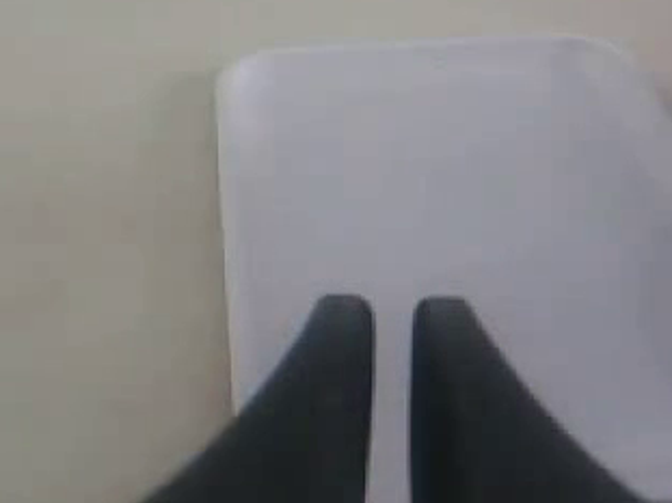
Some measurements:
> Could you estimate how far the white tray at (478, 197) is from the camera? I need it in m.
Close to 0.424 m.
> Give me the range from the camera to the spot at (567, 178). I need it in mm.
I'd estimate 433 mm.
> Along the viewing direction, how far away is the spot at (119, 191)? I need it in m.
Looks like 0.429 m.
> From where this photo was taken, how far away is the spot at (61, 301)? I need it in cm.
That's 38.2 cm.
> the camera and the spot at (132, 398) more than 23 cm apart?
Yes.
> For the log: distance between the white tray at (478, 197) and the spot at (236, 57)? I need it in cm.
Approximately 15.4 cm.
